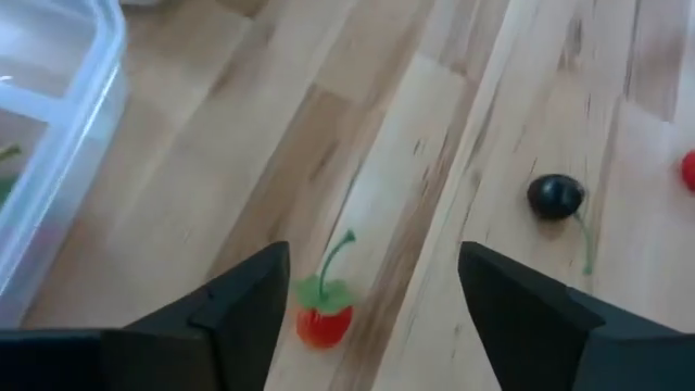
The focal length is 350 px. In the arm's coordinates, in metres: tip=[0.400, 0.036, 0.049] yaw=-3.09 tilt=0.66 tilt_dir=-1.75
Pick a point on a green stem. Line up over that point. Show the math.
Green stem: at (324, 292)
Going straight down, the gripper lands at: (348, 275)
Error right in the image ≈ -0.011 m
Error up in the image ≈ -0.008 m
Image right, in the arm's axes = (cos(yaw), sin(yaw)) = (cos(-3.09), sin(-3.09)) = (-0.999, -0.052)
Image up, in the arm's axes = (-sin(yaw), cos(yaw)) = (0.052, -0.999)
Move = error right · image right + error up · image up = -0.011 · (-0.999, -0.052) + (-0.008) · (0.052, -0.999) = (0.011, 0.009) m
Goal = tip + move = (0.400, 0.036) + (0.011, 0.009) = (0.411, 0.045) m
Distance to move = √(0.011² + 0.009²) = 0.014 m
Lined up already (within 0.02 m)? 0.014 < 0.02, so yes
